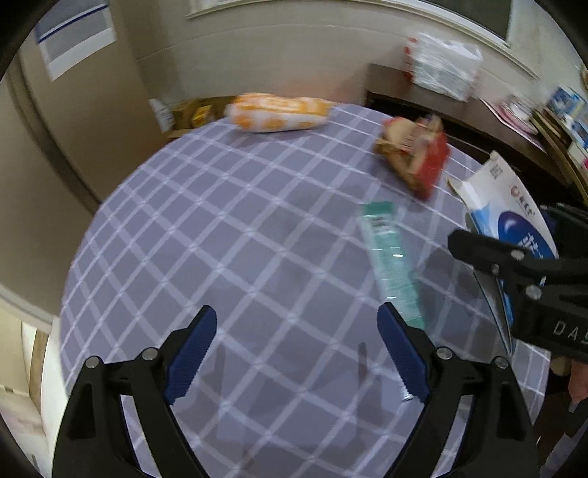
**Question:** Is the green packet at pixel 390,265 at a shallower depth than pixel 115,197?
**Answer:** yes

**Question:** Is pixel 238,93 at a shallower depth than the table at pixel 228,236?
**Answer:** no

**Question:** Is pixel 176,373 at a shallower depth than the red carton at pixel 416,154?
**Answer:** yes

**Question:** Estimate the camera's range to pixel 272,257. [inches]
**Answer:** 6.7

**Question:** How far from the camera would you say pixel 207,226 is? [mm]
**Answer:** 187

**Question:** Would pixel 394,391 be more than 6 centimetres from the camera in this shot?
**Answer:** yes

